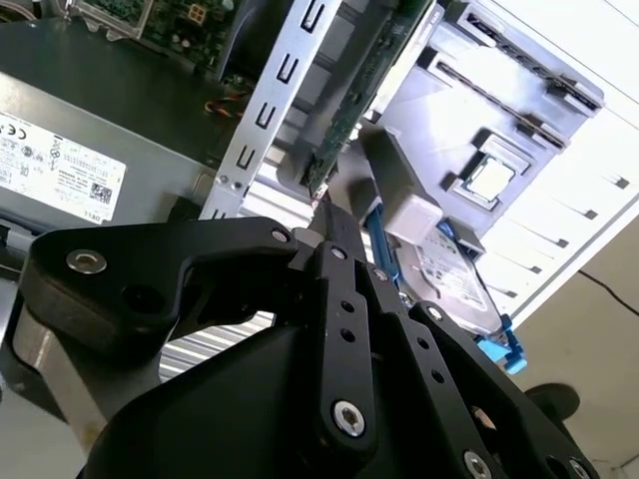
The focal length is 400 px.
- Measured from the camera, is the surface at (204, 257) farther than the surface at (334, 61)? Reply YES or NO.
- NO.
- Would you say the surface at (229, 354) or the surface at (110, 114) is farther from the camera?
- The surface at (110, 114).
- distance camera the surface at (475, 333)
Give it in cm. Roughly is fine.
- Approx. 27 centimetres.
